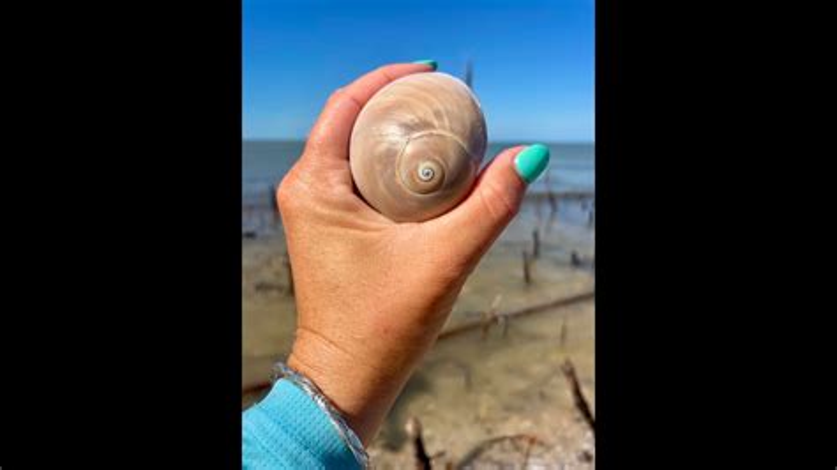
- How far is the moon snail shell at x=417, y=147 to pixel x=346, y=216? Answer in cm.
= 4.5
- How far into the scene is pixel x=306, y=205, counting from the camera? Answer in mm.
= 464
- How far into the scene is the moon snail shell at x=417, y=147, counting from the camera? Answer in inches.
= 18.0
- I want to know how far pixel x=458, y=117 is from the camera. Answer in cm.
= 46.3
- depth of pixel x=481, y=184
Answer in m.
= 0.447
